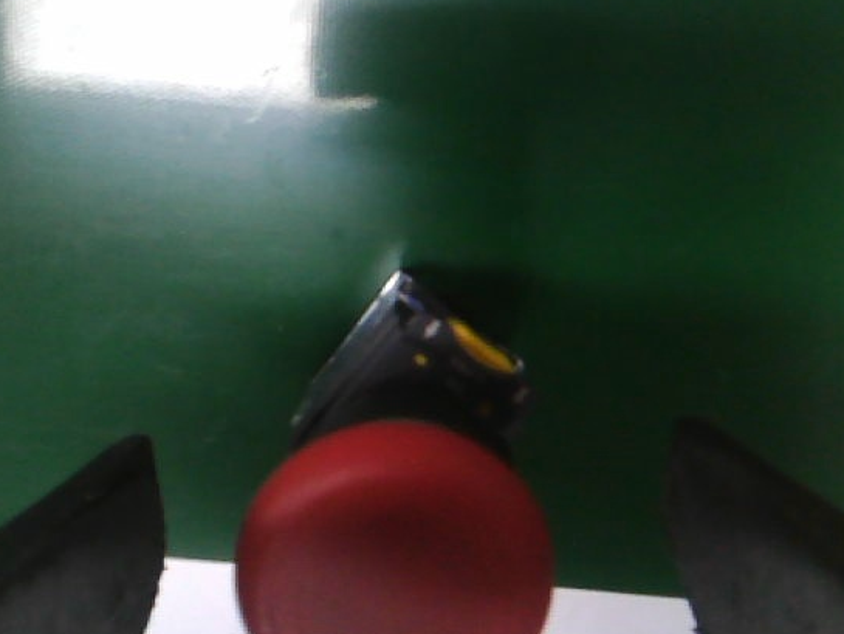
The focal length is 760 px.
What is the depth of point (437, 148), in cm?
15.2
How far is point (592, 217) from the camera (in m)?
0.155
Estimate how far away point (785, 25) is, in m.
0.146
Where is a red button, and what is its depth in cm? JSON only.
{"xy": [392, 552], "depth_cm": 9.5}
